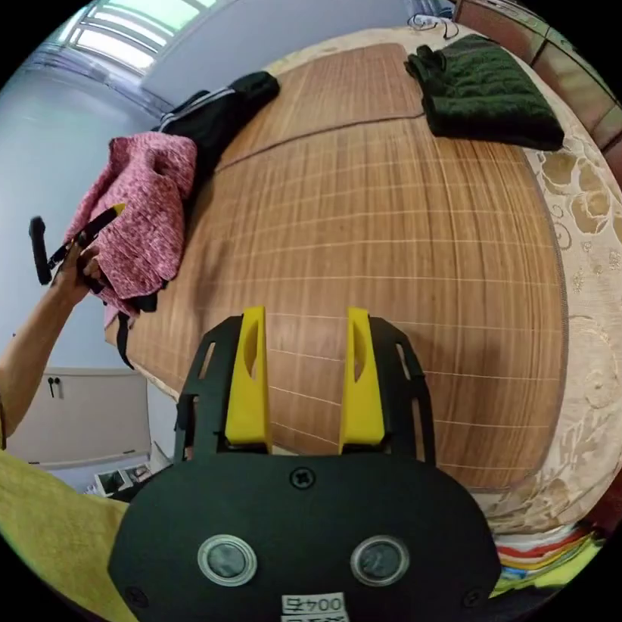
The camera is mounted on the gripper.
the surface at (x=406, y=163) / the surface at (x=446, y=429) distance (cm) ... 47.6
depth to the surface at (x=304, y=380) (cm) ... 39.2
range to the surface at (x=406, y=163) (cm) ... 33.3
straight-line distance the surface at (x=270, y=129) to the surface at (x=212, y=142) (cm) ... 24.4
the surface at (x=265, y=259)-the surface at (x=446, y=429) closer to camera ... surface at (x=446, y=429)
